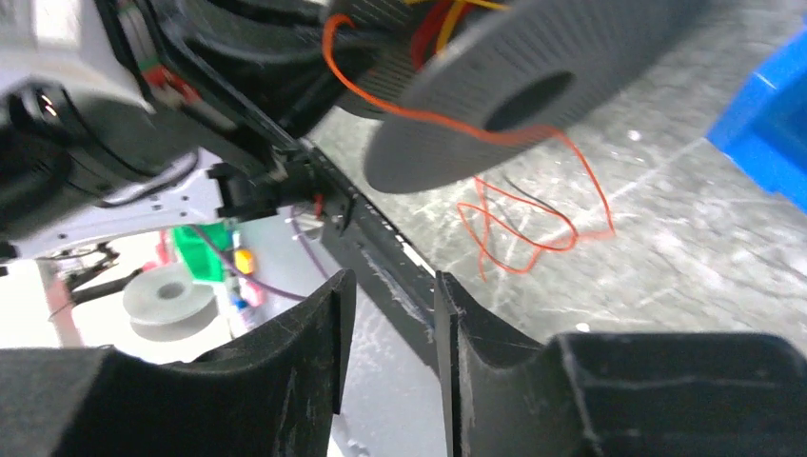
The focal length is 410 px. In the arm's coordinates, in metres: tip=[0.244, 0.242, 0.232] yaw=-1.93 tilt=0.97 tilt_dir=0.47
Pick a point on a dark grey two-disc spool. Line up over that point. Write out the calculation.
Dark grey two-disc spool: at (541, 61)
Going straight down, the gripper lands at: (633, 194)
Error right in the picture ≈ 0.006 m, ignoring height (the point only appears left of the landing spot because of the viewpoint)
Error up in the picture ≈ 0.078 m
Picture right, in the arm's axes = (cos(yaw), sin(yaw)) = (cos(-1.93), sin(-1.93)) = (-0.352, -0.936)
Picture up, in the arm's axes = (-sin(yaw), cos(yaw)) = (0.936, -0.352)
Move = error right × picture right + error up × picture up = 0.006 × (-0.352, -0.936) + 0.078 × (0.936, -0.352) = (0.071, -0.033) m
New position = tip + move = (0.244, 0.242) + (0.071, -0.033) = (0.315, 0.209) m
Length of the move = √(0.071² + (-0.033)²) = 0.078 m
Lined up before the move (within 0.02 m)? 0.078 ≥ 0.02, so no
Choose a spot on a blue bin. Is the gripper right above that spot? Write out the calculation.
Blue bin: at (755, 135)
Going straight down, the gripper lands at: (633, 194)
Error right in the picture ≈ 0.070 m
Error up in the picture ≈ 0.047 m
Picture right, in the arm's axes = (cos(yaw), sin(yaw)) = (cos(-1.93), sin(-1.93)) = (-0.352, -0.936)
Picture up, in the arm's axes = (-sin(yaw), cos(yaw)) = (0.936, -0.352)
Move = error right × picture right + error up × picture up = 0.070 × (-0.352, -0.936) + 0.047 × (0.936, -0.352) = (0.019, -0.082) m
New position = tip + move = (0.244, 0.242) + (0.019, -0.082) = (0.263, 0.160) m
Length of the move = √(0.019² + (-0.082)²) = 0.084 m
Lined up (within 0.02 m)? 0.084 ≥ 0.02, so no
